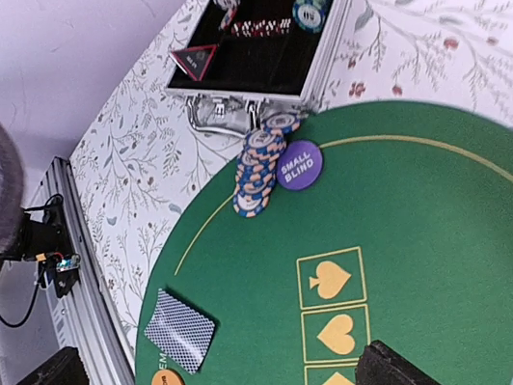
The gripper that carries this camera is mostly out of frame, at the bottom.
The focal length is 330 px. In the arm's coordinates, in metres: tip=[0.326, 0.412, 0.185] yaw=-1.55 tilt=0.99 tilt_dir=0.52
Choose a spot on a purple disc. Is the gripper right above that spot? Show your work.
Purple disc: at (300, 164)
Going straight down, the gripper lands at: (356, 332)
Gap right in the picture ≈ -0.029 m
Gap up in the picture ≈ 0.148 m
Picture right, in the arm's axes = (cos(yaw), sin(yaw)) = (cos(-1.55), sin(-1.55)) = (0.021, -1.000)
Picture up, in the arm's axes = (-sin(yaw), cos(yaw)) = (1.000, 0.021)
Move = gap right * picture right + gap up * picture up = -0.029 * (0.021, -1.000) + 0.148 * (1.000, 0.021) = (0.147, 0.032) m
Goal = tip + move = (0.326, 0.412) + (0.147, 0.032) = (0.473, 0.444) m
Distance to move = sqrt(0.147^2 + 0.032^2) = 0.150 m
Lined up (within 0.02 m)? 0.150 >= 0.02, so no
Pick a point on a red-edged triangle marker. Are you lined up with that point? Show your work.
Red-edged triangle marker: at (193, 60)
Going straight down, the gripper lands at: (356, 332)
Gap right in the picture ≈ -0.136 m
Gap up in the picture ≈ 0.327 m
Picture right, in the arm's axes = (cos(yaw), sin(yaw)) = (cos(-1.55), sin(-1.55)) = (0.021, -1.000)
Picture up, in the arm's axes = (-sin(yaw), cos(yaw)) = (1.000, 0.021)
Move = gap right * picture right + gap up * picture up = -0.136 * (0.021, -1.000) + 0.327 * (1.000, 0.021) = (0.324, 0.143) m
Goal = tip + move = (0.326, 0.412) + (0.324, 0.143) = (0.650, 0.555) m
Distance to move = sqrt(0.324^2 + 0.143^2) = 0.354 m
Lined up (within 0.02 m)? 0.354 >= 0.02, so no
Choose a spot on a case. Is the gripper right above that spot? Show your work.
Case: at (256, 74)
Going straight down, the gripper lands at: (356, 332)
Gap right in the picture ≈ -0.061 m
Gap up in the picture ≈ 0.272 m
Picture right, in the arm's axes = (cos(yaw), sin(yaw)) = (cos(-1.55), sin(-1.55)) = (0.021, -1.000)
Picture up, in the arm's axes = (-sin(yaw), cos(yaw)) = (1.000, 0.021)
Move = gap right * picture right + gap up * picture up = -0.061 * (0.021, -1.000) + 0.272 * (1.000, 0.021) = (0.271, 0.067) m
Goal = tip + move = (0.326, 0.412) + (0.271, 0.067) = (0.597, 0.479) m
Distance to move = sqrt(0.271^2 + 0.067^2) = 0.279 m
Lined up (within 0.02 m)? 0.279 >= 0.02, so no
